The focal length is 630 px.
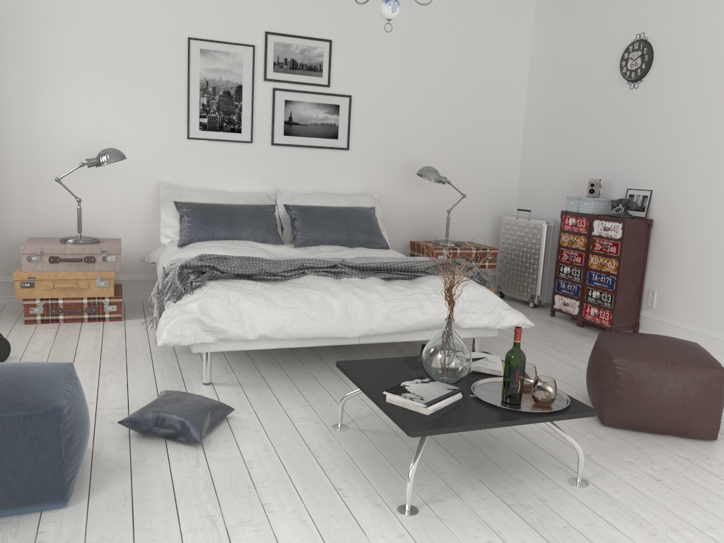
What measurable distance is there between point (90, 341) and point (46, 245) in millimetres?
825

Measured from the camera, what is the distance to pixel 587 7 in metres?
5.48

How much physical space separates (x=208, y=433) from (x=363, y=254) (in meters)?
2.22

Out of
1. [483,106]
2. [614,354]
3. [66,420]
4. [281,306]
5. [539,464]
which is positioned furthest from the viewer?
[483,106]

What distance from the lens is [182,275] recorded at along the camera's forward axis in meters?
3.56

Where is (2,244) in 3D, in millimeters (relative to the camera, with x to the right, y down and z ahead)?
(-2796, -206, 4876)

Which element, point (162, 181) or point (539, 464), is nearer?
point (539, 464)

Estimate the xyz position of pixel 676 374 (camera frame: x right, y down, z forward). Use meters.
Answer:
(1.48, 0.48, 2.95)

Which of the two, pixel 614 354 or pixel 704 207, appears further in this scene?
pixel 704 207

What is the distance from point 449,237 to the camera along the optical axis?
6.28m

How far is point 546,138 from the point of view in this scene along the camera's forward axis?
6034mm

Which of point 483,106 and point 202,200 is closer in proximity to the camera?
point 202,200

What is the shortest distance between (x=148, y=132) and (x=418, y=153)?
2.44 meters

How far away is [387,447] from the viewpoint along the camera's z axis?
274 cm

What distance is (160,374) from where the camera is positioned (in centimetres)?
352

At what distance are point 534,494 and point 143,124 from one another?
416cm

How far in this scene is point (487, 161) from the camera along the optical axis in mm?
6285

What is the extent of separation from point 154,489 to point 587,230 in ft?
13.1

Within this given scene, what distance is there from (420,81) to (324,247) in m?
1.98

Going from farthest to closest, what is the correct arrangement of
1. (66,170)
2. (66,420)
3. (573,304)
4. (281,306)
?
(573,304)
(66,170)
(281,306)
(66,420)

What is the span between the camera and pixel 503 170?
20.9 feet

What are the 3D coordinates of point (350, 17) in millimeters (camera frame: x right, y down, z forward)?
(-103, -2248, 5545)

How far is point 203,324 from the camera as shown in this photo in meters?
3.18
